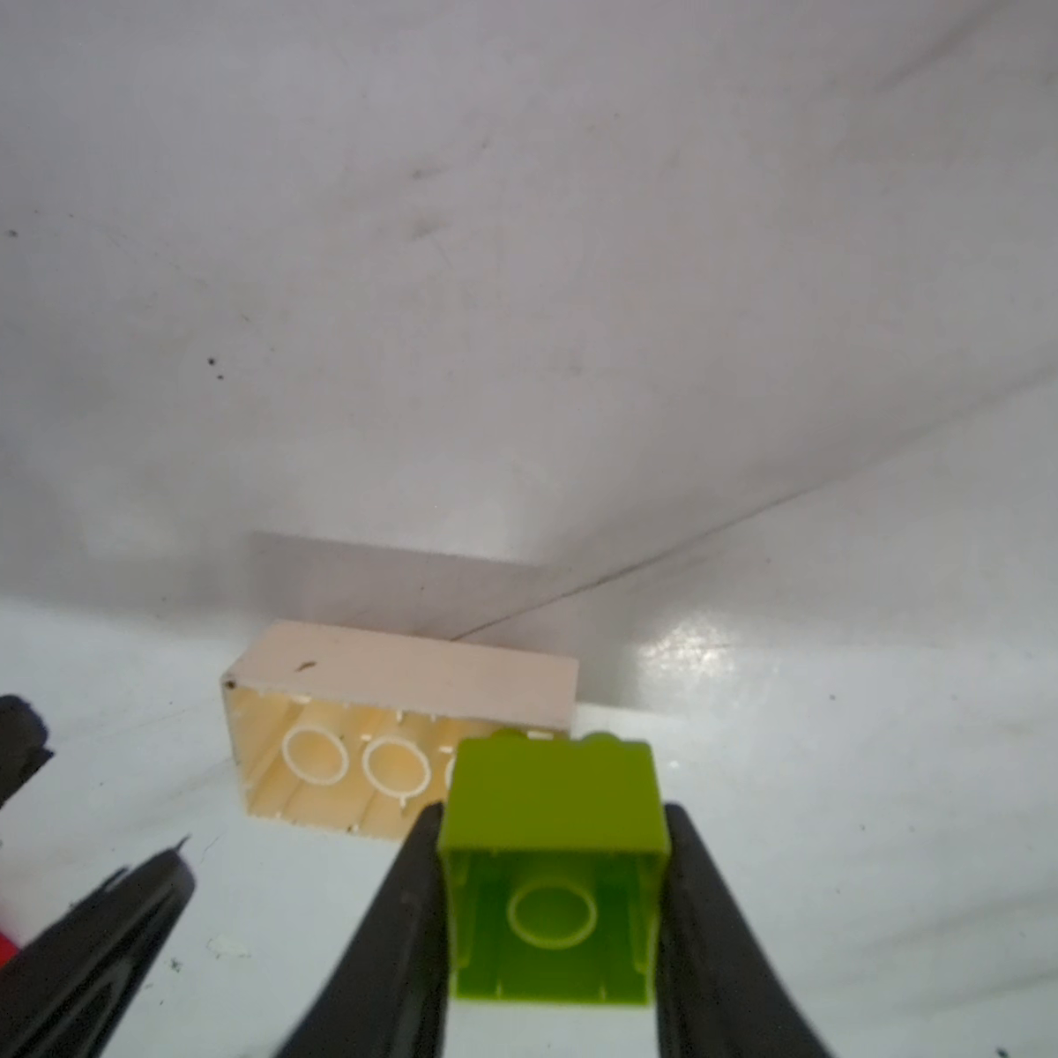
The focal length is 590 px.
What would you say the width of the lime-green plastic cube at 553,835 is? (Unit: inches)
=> 1.2 in
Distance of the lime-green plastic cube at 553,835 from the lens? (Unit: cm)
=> 8.0 cm
